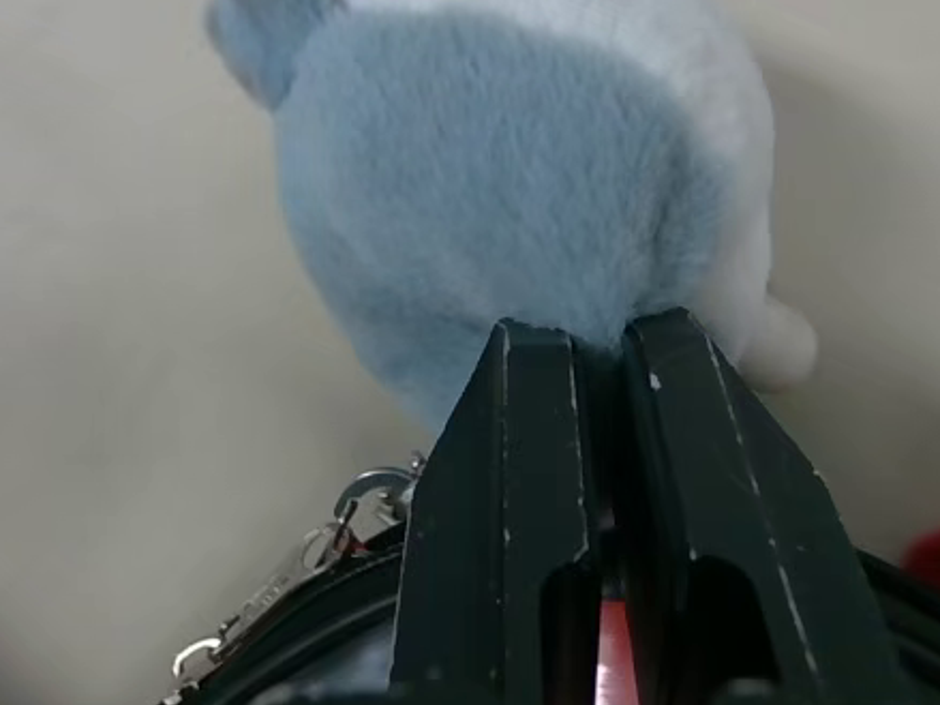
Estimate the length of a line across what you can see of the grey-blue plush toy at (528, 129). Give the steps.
Real span ≈ 5.6 cm
Endpoints: (280, 178), (764, 84)
Span in pixels = sqrt((764 - 280)^2 + (178 - 84)^2) = 493 px
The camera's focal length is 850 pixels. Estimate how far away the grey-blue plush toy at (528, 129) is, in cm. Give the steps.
Distance from the camera = focal length * real span / span in pixels = 850 * 5.6 / 493 = 9.7 cm
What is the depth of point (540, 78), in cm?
8.8
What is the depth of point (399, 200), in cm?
9.3
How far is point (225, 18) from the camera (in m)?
0.10
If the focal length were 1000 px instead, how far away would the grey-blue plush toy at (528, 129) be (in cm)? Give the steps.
Distance from the camera = focal length * real span / span in pixels = 1000 * 5.6 / 493 = 11.4 cm
